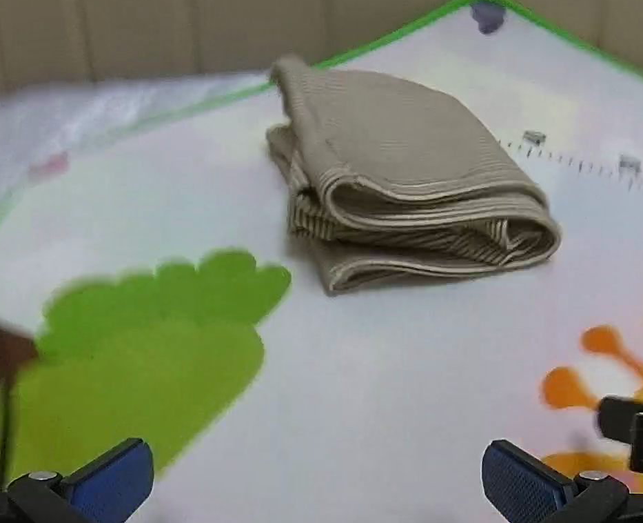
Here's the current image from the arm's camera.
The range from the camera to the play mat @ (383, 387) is 10 inches.
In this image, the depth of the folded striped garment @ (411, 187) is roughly 12 inches.
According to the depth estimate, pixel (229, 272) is 13 inches from the camera.
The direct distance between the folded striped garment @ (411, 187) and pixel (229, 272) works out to 5 inches.
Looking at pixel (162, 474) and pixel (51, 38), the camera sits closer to pixel (162, 474).
